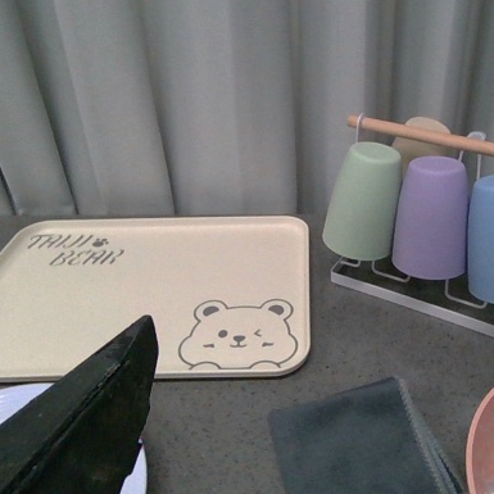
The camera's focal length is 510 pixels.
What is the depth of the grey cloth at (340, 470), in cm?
39.3
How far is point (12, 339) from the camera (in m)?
0.52
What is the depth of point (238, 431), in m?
0.42
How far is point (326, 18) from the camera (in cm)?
61.7
